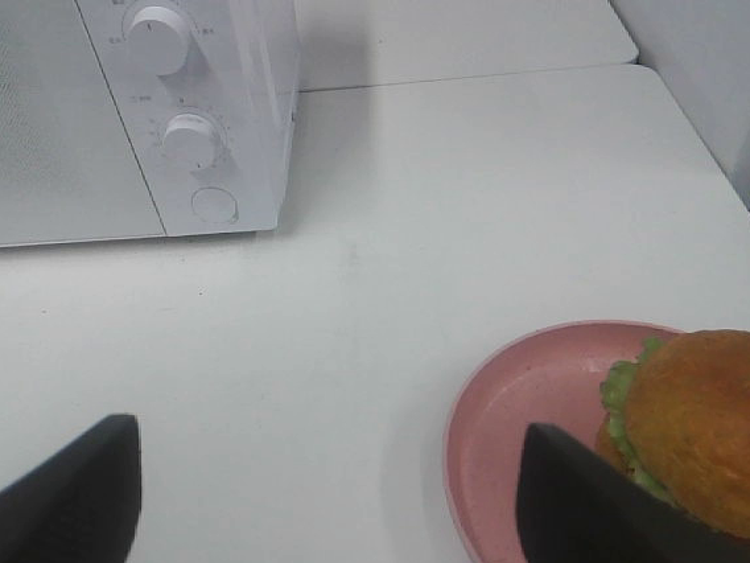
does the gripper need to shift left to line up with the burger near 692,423 Nope
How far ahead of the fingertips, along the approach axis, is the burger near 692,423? 14.1 cm
